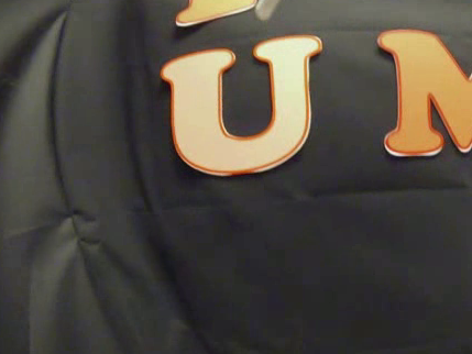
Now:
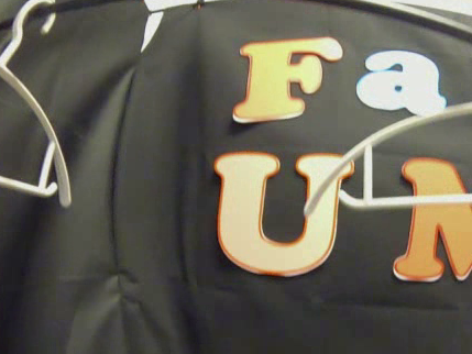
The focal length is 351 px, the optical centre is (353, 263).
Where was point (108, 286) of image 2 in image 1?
[62, 231]
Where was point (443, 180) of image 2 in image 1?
[427, 50]
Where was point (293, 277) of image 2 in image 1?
[269, 171]
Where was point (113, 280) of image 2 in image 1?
[67, 224]
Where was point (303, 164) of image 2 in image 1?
[261, 50]
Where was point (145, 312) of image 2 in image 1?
[109, 252]
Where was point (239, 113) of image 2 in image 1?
[183, 19]
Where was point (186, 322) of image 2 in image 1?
[158, 255]
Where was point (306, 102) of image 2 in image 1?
out of view
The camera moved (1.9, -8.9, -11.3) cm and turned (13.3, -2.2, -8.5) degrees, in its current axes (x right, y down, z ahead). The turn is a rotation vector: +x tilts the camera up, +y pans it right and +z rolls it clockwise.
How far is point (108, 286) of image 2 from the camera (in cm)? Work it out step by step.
In image 1: (62, 231)
Lens distortion: too large to triangulate
Depth by eye ≈ 66.4 cm
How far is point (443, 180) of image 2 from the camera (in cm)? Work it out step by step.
In image 1: (427, 50)
Lens distortion: too large to triangulate
Depth by eye ≈ 76.3 cm
